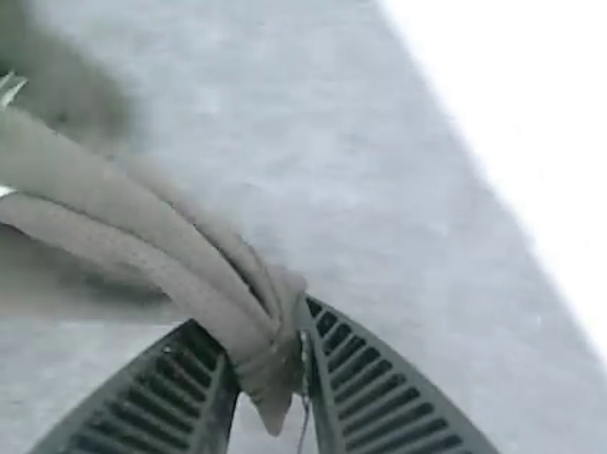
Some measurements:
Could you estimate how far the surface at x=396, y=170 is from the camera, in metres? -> 0.447 metres, roughly.
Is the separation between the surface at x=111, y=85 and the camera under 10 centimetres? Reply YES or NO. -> NO
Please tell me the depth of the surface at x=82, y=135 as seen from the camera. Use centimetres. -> 32.8 centimetres or so.
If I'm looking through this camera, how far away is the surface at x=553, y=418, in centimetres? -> Roughly 49.1 centimetres from the viewpoint.
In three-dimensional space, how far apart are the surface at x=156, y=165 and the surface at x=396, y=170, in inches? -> roughly 6.7 inches
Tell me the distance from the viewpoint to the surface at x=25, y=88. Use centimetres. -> Estimated at 30.7 centimetres.
